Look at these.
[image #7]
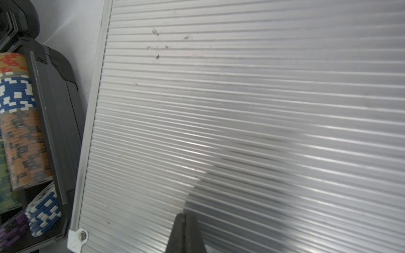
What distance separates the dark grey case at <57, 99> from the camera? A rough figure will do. 16 cm
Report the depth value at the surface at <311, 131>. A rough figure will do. 8 cm
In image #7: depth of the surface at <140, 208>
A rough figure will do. 10 cm
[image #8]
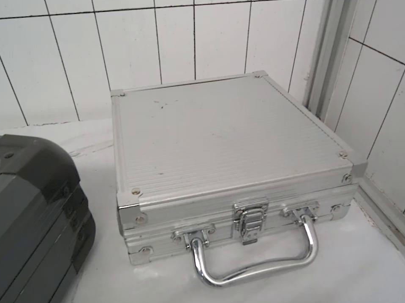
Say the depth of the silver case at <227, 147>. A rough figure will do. 27 cm
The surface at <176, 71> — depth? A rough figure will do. 46 cm
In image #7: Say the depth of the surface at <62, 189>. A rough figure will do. 14 cm
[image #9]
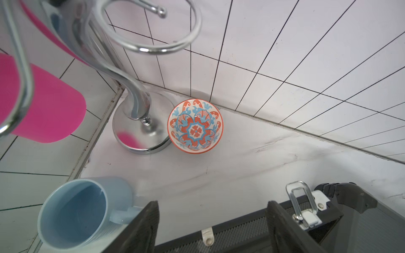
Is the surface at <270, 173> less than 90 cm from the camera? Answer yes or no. yes
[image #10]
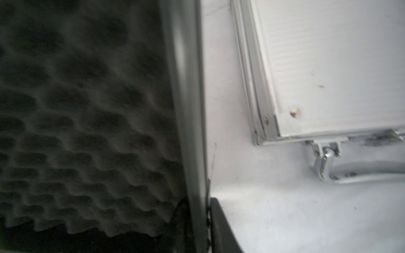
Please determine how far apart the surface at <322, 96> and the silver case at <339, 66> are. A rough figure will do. 3 cm
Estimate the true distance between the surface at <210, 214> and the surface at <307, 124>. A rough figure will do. 9 cm
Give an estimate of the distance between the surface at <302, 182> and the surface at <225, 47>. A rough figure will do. 18 cm
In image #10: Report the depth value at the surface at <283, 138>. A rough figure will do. 10 cm
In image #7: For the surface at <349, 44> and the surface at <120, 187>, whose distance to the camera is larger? the surface at <120, 187>
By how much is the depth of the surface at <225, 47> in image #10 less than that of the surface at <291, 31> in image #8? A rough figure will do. 26 cm
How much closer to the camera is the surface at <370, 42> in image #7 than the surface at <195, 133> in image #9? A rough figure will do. 26 cm
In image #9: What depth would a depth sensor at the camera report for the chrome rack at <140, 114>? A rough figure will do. 28 cm
